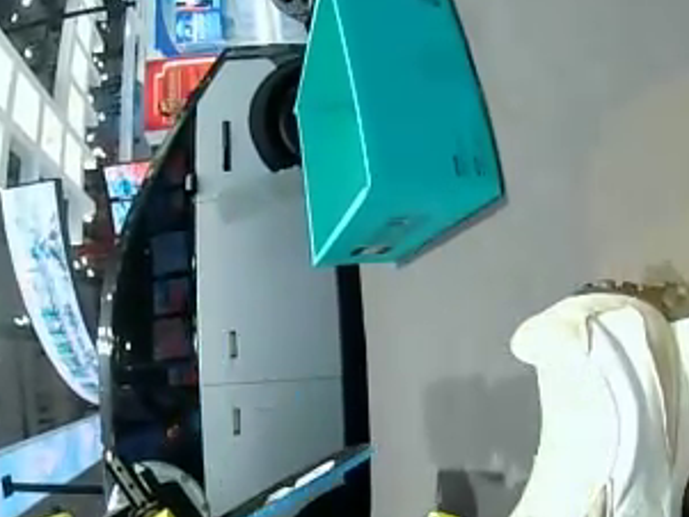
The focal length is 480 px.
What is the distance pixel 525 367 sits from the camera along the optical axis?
1.414 feet

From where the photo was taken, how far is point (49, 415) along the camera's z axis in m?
5.887

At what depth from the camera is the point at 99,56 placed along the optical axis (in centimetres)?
688.2

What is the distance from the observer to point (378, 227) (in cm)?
56.4

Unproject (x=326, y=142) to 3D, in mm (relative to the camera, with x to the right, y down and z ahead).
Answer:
(-27, -200, 825)

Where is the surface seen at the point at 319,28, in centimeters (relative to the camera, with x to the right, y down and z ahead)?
(-2.1, -31.8, 61.7)

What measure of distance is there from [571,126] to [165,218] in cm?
265.9

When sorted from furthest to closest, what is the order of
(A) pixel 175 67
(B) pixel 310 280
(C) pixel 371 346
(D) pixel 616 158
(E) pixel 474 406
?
(A) pixel 175 67
(B) pixel 310 280
(C) pixel 371 346
(E) pixel 474 406
(D) pixel 616 158

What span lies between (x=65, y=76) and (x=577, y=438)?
8418 mm

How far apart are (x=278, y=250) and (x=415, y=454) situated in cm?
213.1

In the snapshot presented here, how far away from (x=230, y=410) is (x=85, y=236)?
4.877 meters

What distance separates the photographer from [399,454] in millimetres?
800

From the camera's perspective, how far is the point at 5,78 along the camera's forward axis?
234.15 inches

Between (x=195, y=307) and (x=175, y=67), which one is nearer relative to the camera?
(x=195, y=307)

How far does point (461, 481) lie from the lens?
1.814 ft

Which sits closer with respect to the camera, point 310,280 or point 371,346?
point 371,346

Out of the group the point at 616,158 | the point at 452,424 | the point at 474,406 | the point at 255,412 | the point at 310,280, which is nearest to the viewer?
the point at 616,158

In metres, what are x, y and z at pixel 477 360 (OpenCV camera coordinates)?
(0.153, 0.109, 0.530)

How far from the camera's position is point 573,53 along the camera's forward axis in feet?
1.079

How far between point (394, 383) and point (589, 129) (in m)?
0.611

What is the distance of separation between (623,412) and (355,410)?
2.620 metres

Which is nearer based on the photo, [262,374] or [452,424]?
[452,424]

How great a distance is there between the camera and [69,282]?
18.949ft
